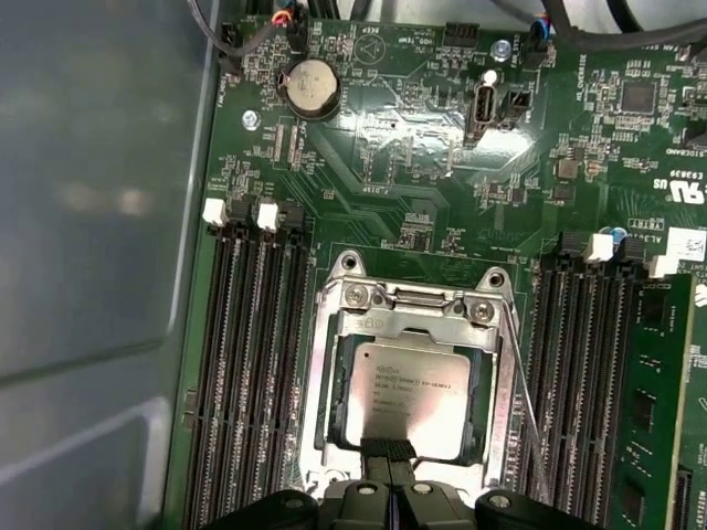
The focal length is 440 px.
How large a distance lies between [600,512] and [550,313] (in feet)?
0.242

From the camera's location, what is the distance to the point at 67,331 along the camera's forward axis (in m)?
0.115

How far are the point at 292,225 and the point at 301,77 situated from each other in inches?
2.38

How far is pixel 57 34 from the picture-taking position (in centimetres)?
10.1

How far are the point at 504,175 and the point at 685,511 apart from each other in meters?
0.133

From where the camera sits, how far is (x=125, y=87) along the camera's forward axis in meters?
0.127

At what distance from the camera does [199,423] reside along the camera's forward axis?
0.171 meters

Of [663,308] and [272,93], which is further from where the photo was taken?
[272,93]

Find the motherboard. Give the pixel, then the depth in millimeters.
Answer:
[365, 166], 171 millimeters

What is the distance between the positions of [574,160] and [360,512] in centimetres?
14.1

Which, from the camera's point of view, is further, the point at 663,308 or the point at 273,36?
the point at 273,36

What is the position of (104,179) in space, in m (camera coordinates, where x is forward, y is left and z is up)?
(0.123, 0.071, 0.026)

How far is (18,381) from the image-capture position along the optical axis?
3.98 inches

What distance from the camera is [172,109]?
15.3cm

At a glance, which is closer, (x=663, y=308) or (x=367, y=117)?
(x=663, y=308)

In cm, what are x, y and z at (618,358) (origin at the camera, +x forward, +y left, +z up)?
(15.6, -9.5, -3.1)

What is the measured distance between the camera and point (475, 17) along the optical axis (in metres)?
0.181

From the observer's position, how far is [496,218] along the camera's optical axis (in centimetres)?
16.5

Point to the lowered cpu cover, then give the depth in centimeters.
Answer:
(323, 387), 16.8 centimeters
